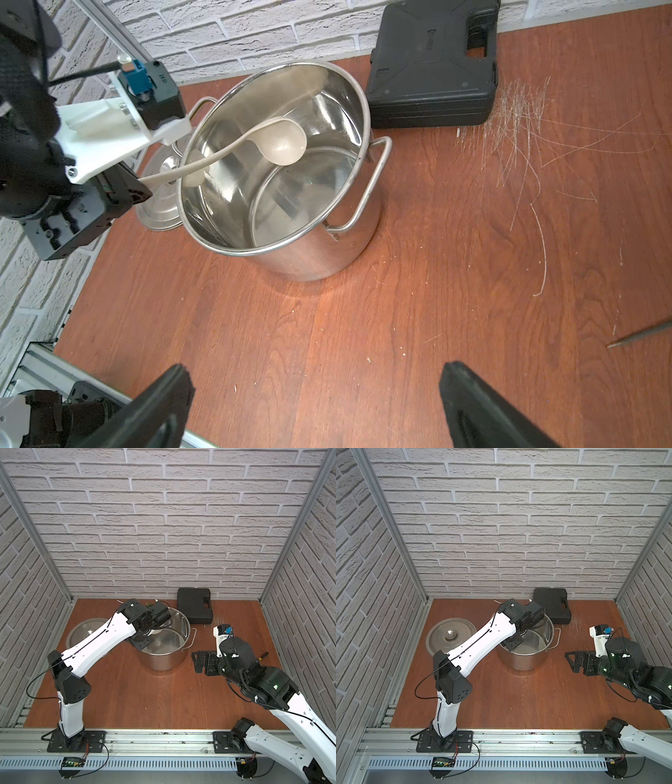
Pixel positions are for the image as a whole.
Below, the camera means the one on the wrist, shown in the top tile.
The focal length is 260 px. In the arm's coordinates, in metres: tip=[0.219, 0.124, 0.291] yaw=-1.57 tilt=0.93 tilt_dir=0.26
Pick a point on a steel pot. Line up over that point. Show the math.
Steel pot: pixel (321, 252)
Spot straight below the gripper: (389, 364)
Error right in the image ≈ -0.060 m
Error up in the image ≈ 0.114 m
Image right, in the arm's axes = (cos(yaw), sin(yaw)) = (cos(-1.57), sin(-1.57)) = (0.001, -1.000)
Image up, in the arm's axes = (-sin(yaw), cos(yaw)) = (1.000, 0.001)
Move = error right * image right + error up * image up = -0.060 * (0.001, -1.000) + 0.114 * (1.000, 0.001) = (0.114, 0.060) m
New position = tip + move = (0.219, 0.124) + (0.114, 0.060) = (0.333, 0.184) m
Length of the move = sqrt(0.114^2 + 0.060^2) = 0.129 m
Lined up before moving (within 0.02 m)? 0.129 >= 0.02, so no
